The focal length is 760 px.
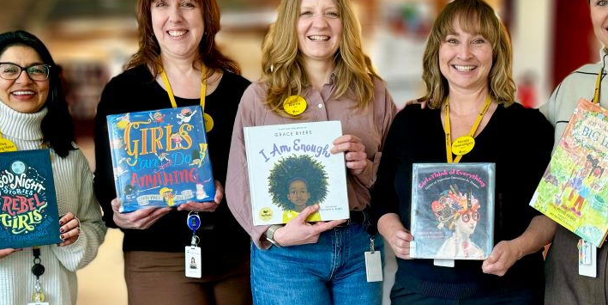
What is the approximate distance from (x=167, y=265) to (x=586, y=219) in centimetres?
128

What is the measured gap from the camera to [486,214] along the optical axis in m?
2.05

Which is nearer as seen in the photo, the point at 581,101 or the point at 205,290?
the point at 581,101

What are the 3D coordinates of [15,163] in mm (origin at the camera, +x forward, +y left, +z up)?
(2175, 812, -31)

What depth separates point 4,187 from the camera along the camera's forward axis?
2.15 meters

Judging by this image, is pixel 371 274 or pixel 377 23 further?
pixel 377 23

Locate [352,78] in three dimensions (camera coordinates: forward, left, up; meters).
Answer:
(2.38, -0.15, 0.23)

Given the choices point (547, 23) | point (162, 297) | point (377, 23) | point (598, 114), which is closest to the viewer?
point (598, 114)

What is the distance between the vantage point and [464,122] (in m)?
2.21

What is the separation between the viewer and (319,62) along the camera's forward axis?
238cm

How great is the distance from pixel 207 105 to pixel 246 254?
20.2 inches

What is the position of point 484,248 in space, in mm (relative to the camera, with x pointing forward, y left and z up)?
(2036, -489, -260)

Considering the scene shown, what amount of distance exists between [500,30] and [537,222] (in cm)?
57

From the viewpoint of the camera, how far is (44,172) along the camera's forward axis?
221 cm

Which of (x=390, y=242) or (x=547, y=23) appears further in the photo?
(x=547, y=23)

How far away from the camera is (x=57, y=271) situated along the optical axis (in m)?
2.31

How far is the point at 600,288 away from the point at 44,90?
5.57 feet

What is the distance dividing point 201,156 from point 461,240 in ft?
2.72

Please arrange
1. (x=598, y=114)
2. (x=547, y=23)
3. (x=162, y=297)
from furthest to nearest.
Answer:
(x=547, y=23)
(x=162, y=297)
(x=598, y=114)

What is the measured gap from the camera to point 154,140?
234 cm

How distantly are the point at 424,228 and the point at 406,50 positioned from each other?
21.3 feet

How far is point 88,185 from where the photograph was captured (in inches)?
97.0

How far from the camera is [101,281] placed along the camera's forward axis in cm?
607
